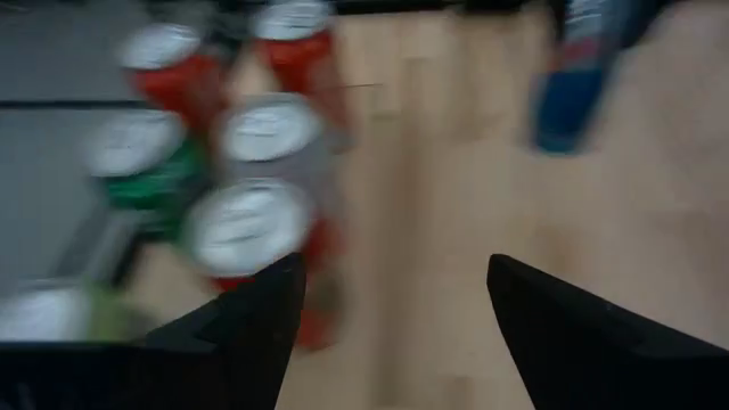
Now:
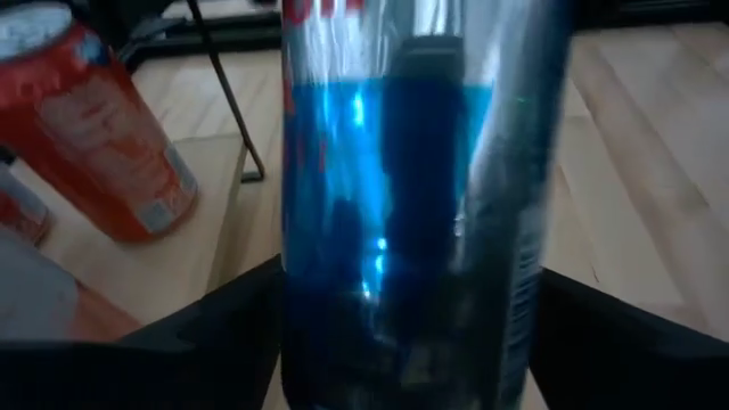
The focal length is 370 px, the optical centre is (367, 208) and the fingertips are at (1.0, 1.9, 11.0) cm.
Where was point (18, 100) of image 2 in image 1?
[302, 61]
